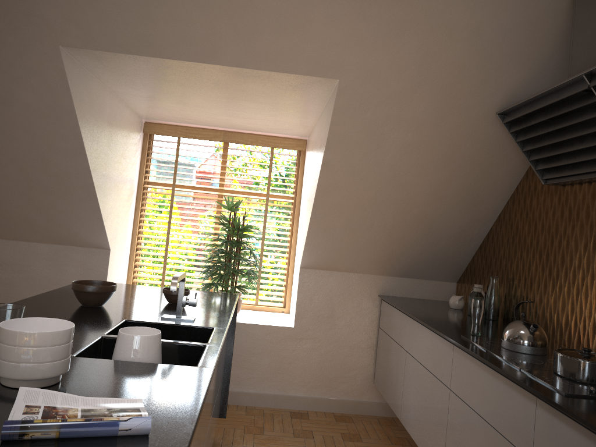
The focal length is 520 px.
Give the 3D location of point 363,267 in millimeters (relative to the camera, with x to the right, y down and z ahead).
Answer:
(507, 510, 3991)

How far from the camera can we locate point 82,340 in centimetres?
183

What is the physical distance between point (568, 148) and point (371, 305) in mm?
2032

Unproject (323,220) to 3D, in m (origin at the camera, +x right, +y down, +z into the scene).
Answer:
(0.18, 0.13, 3.59)

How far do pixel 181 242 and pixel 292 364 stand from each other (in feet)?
4.87

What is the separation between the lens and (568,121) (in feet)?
7.74

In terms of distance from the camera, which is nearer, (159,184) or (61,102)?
(61,102)

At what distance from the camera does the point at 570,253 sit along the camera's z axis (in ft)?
8.68

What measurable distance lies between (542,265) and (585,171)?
2.19 ft

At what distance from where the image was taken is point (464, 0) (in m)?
2.39

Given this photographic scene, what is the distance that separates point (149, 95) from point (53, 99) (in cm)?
75

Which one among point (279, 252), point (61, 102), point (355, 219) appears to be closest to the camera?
point (61, 102)

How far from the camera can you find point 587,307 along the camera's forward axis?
2.46 metres

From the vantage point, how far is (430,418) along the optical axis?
8.89 feet

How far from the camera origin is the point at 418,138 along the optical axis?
301cm

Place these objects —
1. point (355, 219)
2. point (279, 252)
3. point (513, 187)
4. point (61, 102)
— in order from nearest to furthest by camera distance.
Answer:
point (61, 102) < point (513, 187) < point (355, 219) < point (279, 252)

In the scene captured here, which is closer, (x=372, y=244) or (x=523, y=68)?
(x=523, y=68)

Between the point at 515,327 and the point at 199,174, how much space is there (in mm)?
3010

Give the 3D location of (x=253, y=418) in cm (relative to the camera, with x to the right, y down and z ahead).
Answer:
(-32, 155, 369)

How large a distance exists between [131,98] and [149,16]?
4.29 feet

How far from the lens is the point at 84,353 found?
5.63 feet

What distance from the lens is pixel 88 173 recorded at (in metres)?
3.32

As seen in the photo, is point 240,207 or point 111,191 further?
point 240,207
